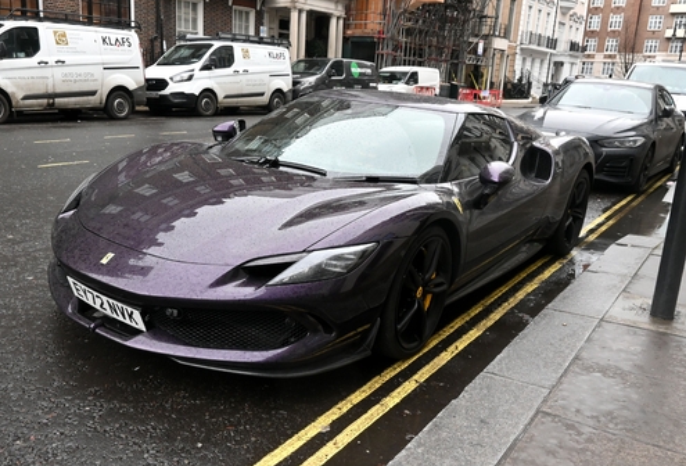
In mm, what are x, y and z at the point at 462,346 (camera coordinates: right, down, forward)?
(701, 668, 3889)

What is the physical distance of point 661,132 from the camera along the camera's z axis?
9.56 m

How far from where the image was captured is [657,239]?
6547mm

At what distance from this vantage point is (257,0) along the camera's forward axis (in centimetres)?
2911

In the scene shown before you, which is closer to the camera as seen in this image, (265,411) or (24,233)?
(265,411)

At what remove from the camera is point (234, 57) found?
1848cm

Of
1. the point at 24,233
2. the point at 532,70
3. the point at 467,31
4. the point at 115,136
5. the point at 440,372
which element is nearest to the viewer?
the point at 440,372

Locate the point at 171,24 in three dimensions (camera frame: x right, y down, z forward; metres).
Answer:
(-6.66, -8.07, 25.08)

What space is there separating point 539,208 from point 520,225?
43 cm

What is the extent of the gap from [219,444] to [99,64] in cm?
1405

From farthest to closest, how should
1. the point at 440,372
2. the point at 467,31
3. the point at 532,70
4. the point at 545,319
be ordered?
the point at 532,70, the point at 467,31, the point at 545,319, the point at 440,372

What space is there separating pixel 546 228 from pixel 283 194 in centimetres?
282

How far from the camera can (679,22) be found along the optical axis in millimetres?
81776

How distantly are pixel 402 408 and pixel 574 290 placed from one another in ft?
7.37

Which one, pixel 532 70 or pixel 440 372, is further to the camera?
pixel 532 70

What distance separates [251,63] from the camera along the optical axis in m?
19.0

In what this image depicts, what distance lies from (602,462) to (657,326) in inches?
69.3

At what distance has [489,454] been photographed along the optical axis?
8.65 feet

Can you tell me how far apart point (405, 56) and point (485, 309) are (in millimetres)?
34212

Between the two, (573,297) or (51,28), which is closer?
(573,297)

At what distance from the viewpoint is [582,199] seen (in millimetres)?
6267

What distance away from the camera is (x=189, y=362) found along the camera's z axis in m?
2.76

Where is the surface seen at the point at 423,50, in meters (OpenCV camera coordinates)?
(4.69, -10.71, 38.93)
